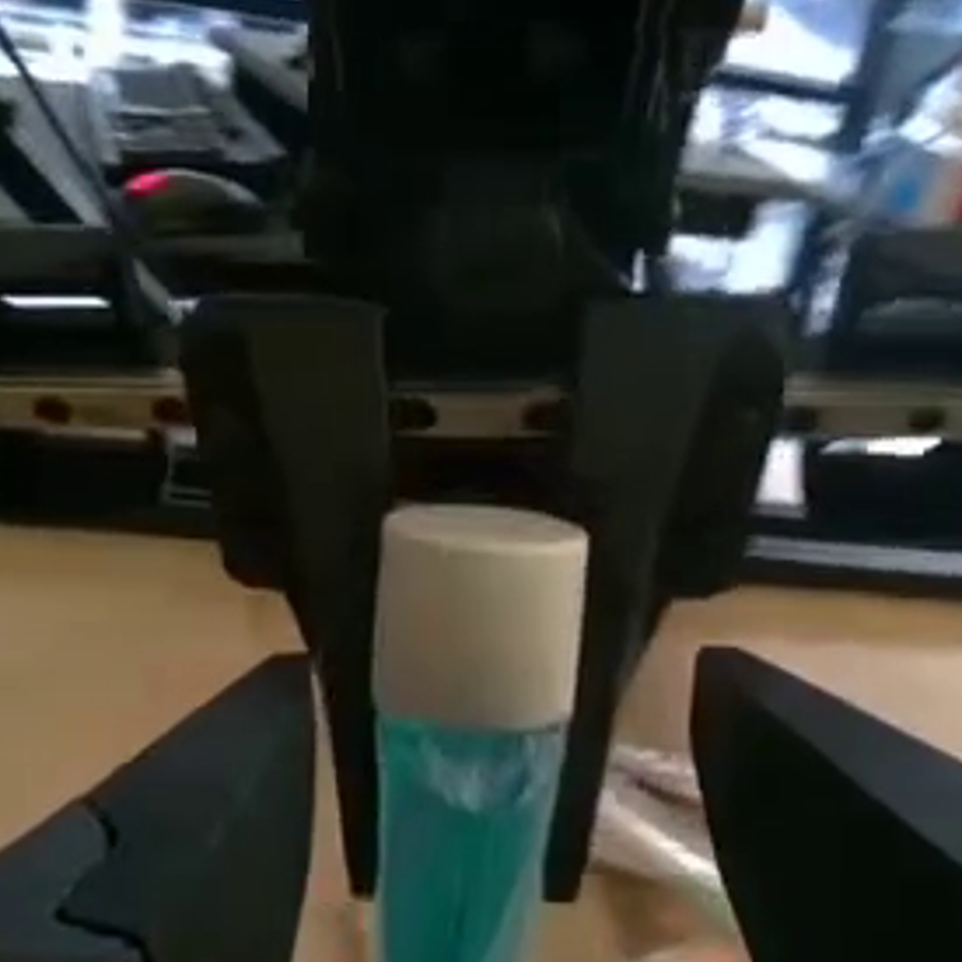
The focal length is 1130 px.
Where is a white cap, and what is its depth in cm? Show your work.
Position in the image: (481, 578)
Edge pixels: (380, 609), (578, 624)
Size in pixels = sqrt((578 - 380)^2 + (624 - 609)^2) = 199 px
True size: about 2.1 cm
Distance = focal length * true size / size in pixels = 1130 * 2.1 / 199 = 11.9 cm
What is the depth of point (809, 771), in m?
0.080
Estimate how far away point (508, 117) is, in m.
0.182
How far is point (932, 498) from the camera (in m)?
0.197
